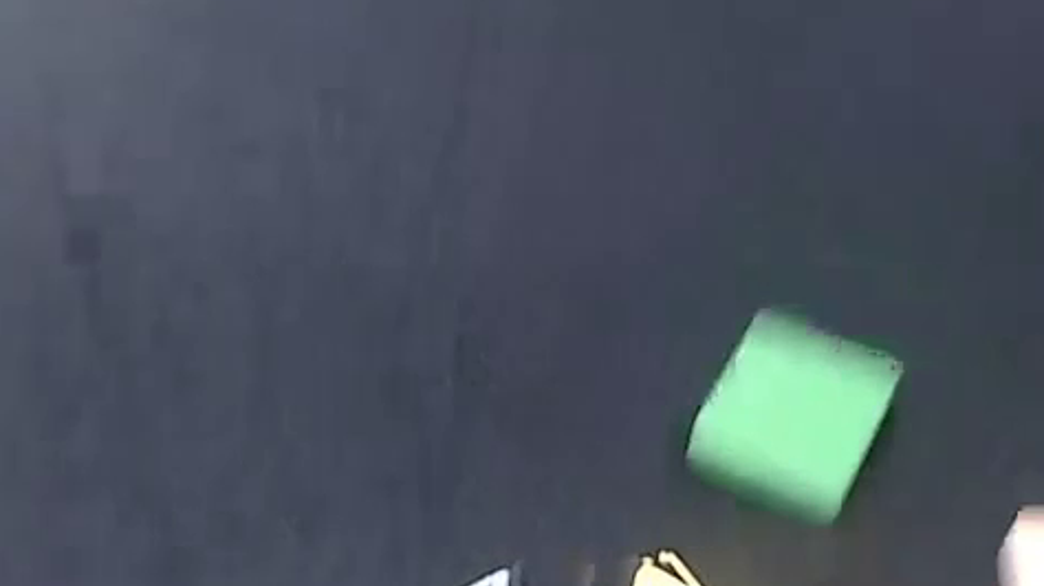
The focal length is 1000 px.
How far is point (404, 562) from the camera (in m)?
0.21
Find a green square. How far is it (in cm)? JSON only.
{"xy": [794, 417], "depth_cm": 21.6}
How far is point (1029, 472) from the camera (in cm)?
21.2
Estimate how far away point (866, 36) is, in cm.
28.6
